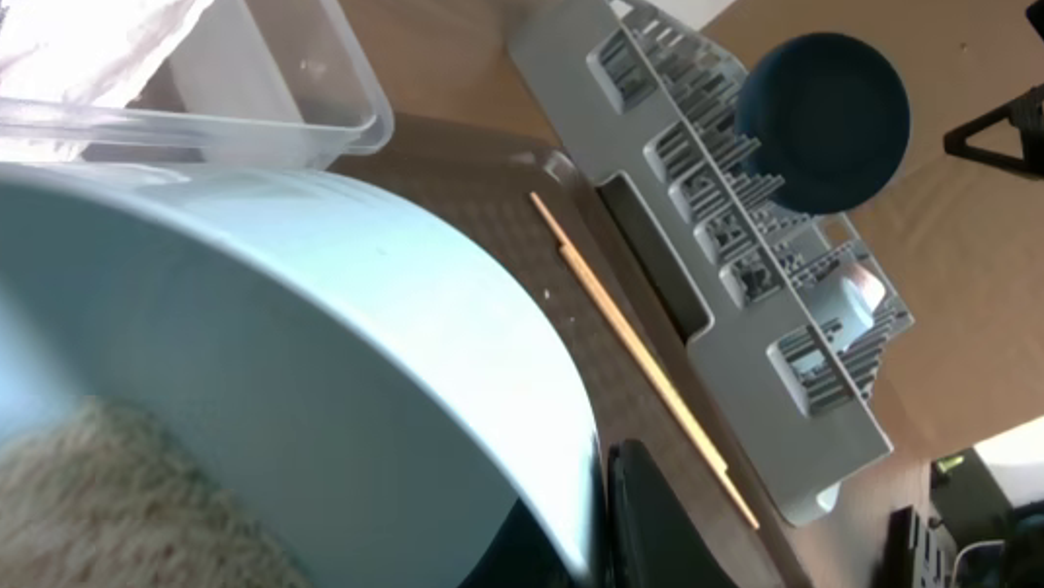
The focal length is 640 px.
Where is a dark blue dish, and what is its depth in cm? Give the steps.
Position in the image: (820, 104)
Opposite edges: (777, 50), (874, 195)
Apparent size = √((874 − 777)² + (195 − 50)²) = 174 px
Physical size ≈ 19.8 cm
Depth = focal length × physical size ÷ apparent size = 640 × 19.8 ÷ 174 = 72.8 cm
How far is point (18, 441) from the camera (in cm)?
11.3
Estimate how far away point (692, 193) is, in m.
0.52
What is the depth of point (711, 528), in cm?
40.5
